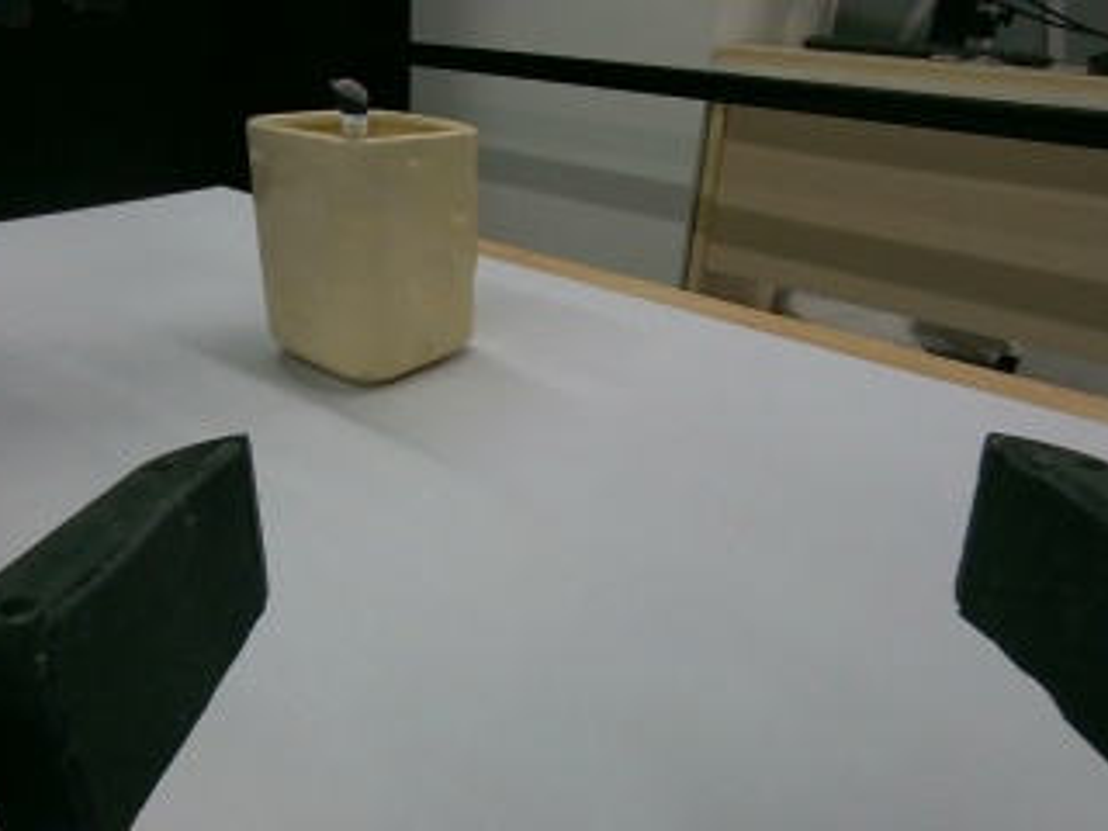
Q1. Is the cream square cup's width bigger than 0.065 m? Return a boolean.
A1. True

